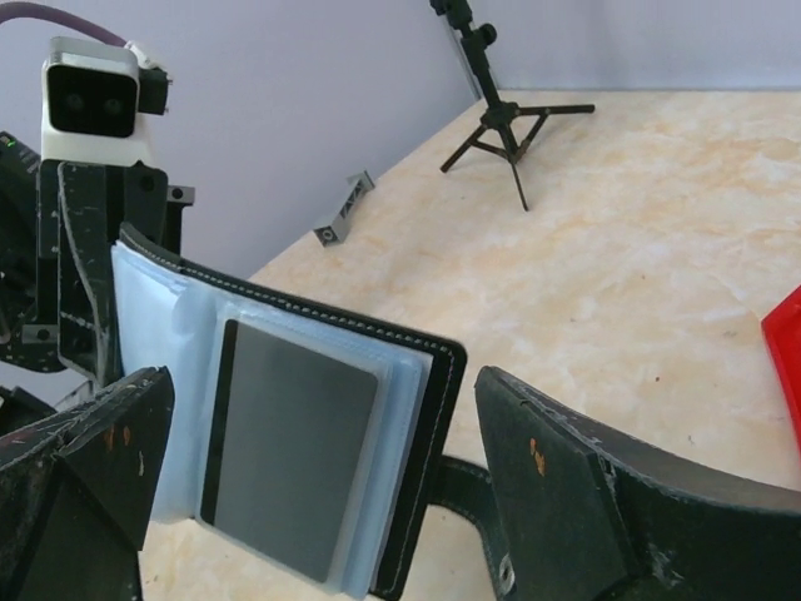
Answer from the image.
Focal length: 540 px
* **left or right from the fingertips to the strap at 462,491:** Right
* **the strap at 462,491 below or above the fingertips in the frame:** Below
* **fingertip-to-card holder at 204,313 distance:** 2.0 in
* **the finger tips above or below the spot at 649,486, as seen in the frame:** Above
